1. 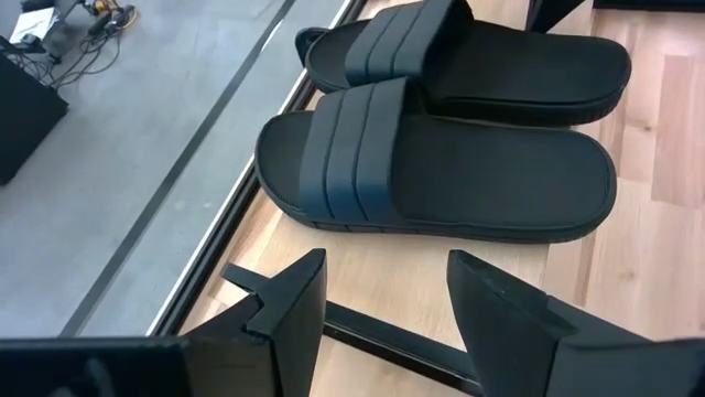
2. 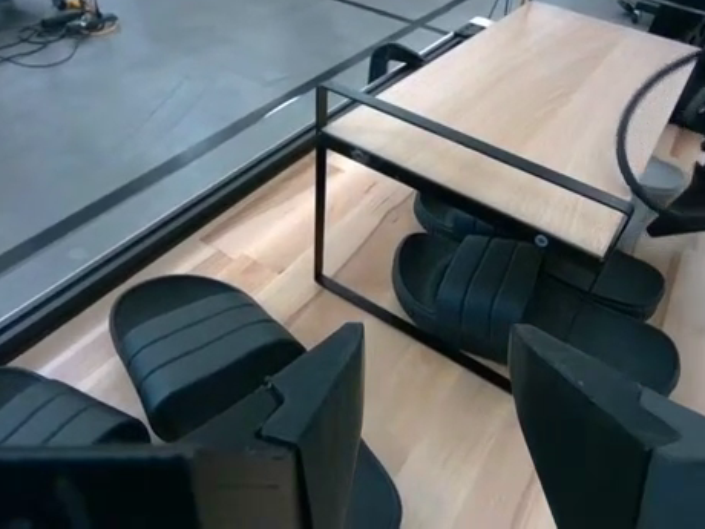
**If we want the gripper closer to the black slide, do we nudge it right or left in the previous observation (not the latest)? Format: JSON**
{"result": "right"}

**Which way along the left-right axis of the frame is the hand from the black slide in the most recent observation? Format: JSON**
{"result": "left"}

